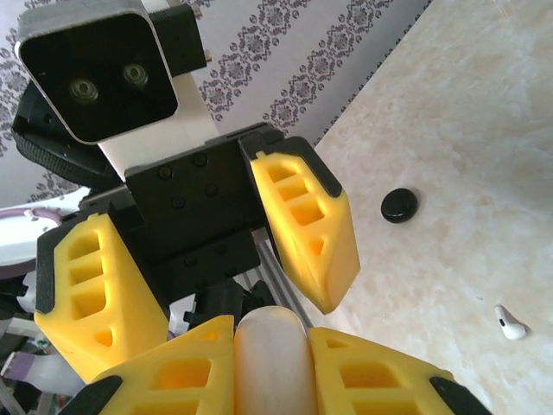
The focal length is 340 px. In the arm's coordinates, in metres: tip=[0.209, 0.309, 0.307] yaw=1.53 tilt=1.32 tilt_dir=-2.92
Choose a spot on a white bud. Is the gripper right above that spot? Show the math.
White bud: pixel (510, 325)
Going straight down, the gripper lands at: (278, 339)
Offset right in the picture ≈ 0.006 m
Offset up in the picture ≈ 0.095 m
Picture right, in the arm's axes = (cos(yaw), sin(yaw)) = (cos(1.53), sin(1.53)) = (0.041, 0.999)
Picture up, in the arm's axes = (-sin(yaw), cos(yaw)) = (-0.999, 0.041)
Move = offset right × picture right + offset up × picture up = 0.006 × (0.041, 0.999) + 0.095 × (-0.999, 0.041) = (-0.095, 0.010) m
Target = tip + move = (0.209, 0.309) + (-0.095, 0.010) = (0.114, 0.319) m
Distance to move = √((-0.095)² + 0.010²) = 0.096 m
Lined up (within 0.02 m)? 0.096 ≥ 0.02, so no
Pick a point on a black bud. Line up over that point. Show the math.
Black bud: pixel (399, 205)
Going straight down, the gripper lands at: (278, 339)
Offset right in the picture ≈ -0.046 m, ignoring height (the point only appears right of the landing spot because of the viewpoint)
Offset up in the picture ≈ 0.270 m
Picture right, in the arm's axes = (cos(yaw), sin(yaw)) = (cos(1.53), sin(1.53)) = (0.041, 0.999)
Picture up, in the arm's axes = (-sin(yaw), cos(yaw)) = (-0.999, 0.041)
Move = offset right × picture right + offset up × picture up = -0.046 × (0.041, 0.999) + 0.270 × (-0.999, 0.041) = (-0.272, -0.035) m
Target = tip + move = (0.209, 0.309) + (-0.272, -0.035) = (-0.063, 0.274) m
Distance to move = √((-0.272)² + (-0.035)²) = 0.274 m
Already lined up (within 0.02 m)? 0.274 ≥ 0.02, so no
